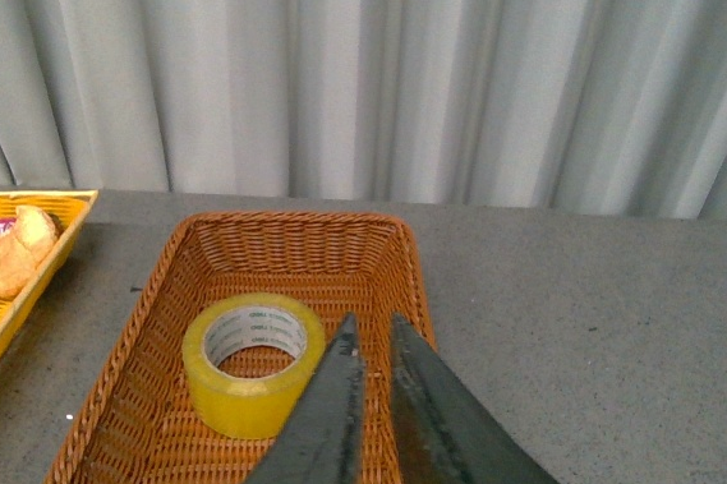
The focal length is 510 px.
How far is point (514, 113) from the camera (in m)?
0.657
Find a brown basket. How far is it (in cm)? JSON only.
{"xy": [137, 450], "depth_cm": 35.7}
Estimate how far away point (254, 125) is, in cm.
66.6
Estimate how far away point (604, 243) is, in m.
0.631
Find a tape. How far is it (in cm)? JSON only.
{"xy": [239, 408], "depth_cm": 35.3}
